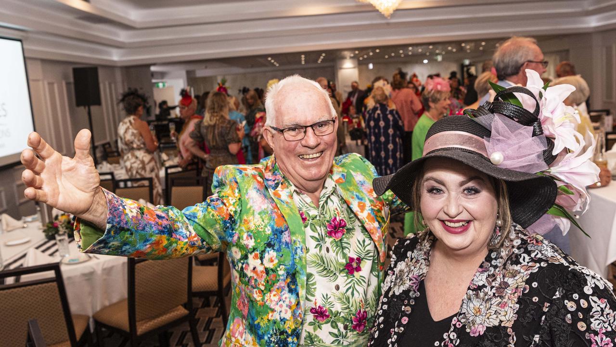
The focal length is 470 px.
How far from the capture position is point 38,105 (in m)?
7.68

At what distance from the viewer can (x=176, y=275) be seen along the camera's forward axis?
2.95 metres

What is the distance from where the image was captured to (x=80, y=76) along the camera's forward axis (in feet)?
27.8

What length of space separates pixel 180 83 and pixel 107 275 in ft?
76.2

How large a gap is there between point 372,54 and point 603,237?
47.0 feet

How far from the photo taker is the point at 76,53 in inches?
347

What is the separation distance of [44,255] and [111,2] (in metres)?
5.83

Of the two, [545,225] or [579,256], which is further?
[579,256]

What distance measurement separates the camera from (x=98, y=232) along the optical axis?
115 cm

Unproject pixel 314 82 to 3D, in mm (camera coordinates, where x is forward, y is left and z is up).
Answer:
(1573, -23, 304)

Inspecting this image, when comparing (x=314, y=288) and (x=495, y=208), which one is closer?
(x=495, y=208)

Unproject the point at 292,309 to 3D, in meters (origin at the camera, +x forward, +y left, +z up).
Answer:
(1.43, 0.05, -0.41)

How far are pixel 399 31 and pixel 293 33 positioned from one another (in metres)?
2.28

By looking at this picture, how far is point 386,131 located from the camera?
245 inches

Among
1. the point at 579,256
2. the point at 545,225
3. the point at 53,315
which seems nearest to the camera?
the point at 545,225

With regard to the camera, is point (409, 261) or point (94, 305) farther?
point (94, 305)

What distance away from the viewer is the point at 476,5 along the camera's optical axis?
9.58 metres

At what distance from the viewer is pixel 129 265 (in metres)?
2.68

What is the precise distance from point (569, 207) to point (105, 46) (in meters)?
10.2

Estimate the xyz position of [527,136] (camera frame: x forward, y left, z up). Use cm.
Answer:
(118, -55, 9)

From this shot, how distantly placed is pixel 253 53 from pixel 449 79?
19.8ft

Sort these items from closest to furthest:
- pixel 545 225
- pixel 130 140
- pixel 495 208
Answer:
1. pixel 495 208
2. pixel 545 225
3. pixel 130 140

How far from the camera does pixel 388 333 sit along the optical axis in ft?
4.46
